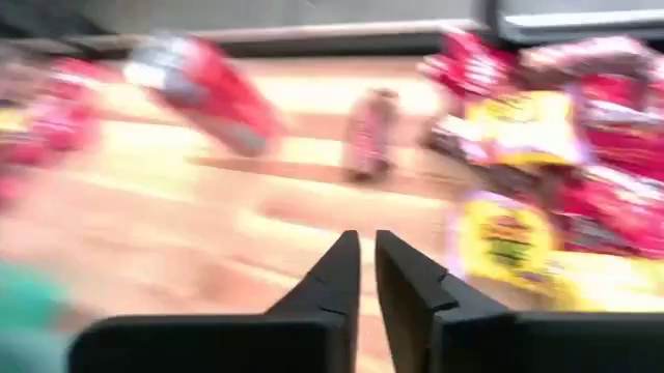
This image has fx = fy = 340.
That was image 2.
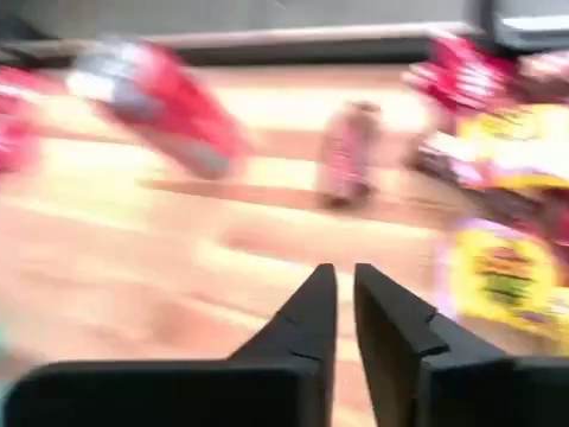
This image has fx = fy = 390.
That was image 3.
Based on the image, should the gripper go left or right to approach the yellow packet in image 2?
right
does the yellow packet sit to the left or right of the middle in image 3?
right
